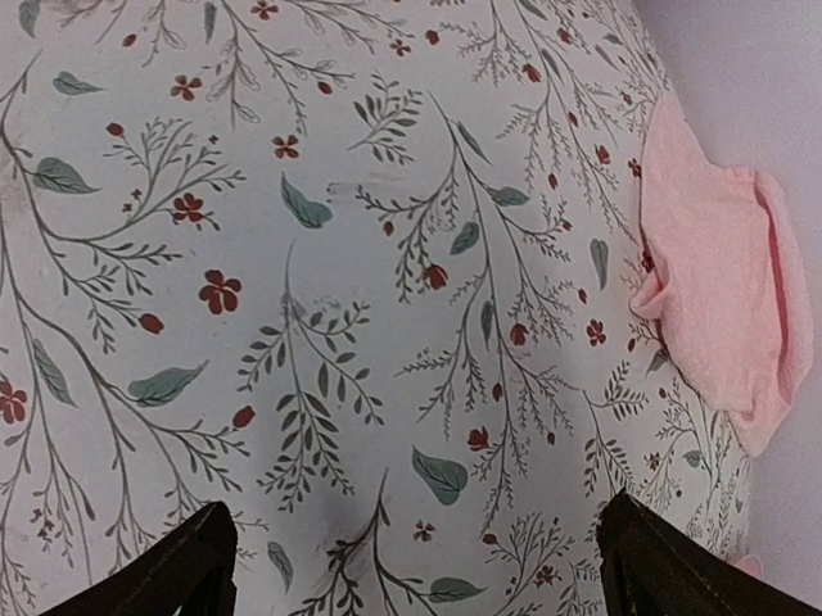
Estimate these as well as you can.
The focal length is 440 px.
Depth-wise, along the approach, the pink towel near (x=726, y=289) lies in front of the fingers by 8 inches.
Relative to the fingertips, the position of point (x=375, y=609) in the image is lower.
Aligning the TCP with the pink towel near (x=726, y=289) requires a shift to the right.
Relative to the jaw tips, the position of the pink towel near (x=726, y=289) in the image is higher.
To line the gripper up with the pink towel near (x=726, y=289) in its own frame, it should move 10 inches to the right and 1 inch down.
